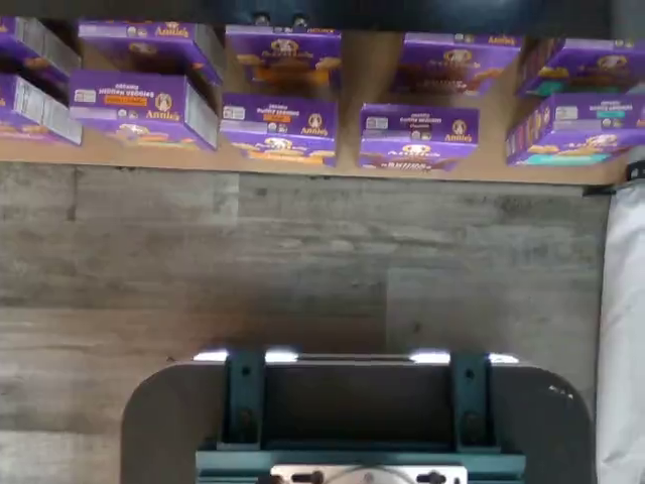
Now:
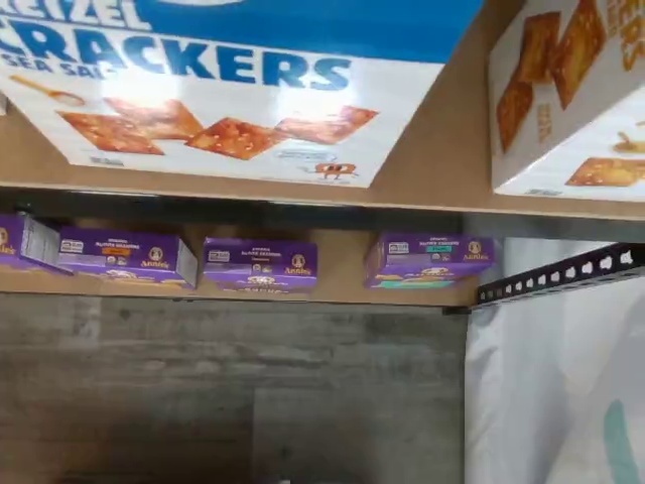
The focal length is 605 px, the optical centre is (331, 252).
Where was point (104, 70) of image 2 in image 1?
out of view
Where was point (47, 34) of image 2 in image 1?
out of view
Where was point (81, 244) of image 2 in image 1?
[242, 110]
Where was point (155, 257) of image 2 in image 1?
[315, 124]
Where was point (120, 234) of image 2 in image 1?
[277, 101]
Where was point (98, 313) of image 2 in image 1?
[236, 190]
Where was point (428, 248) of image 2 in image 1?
[599, 113]
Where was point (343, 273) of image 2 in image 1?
[483, 150]
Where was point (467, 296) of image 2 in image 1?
[617, 174]
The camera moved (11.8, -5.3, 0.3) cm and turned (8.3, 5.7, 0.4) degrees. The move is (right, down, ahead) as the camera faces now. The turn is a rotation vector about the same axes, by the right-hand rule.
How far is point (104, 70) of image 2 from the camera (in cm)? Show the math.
In image 1: out of view, so can't triangulate
Depth by eye ≈ 18.5 cm
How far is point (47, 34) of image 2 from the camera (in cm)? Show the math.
In image 1: out of view, so can't triangulate
Depth by eye ≈ 16.7 cm
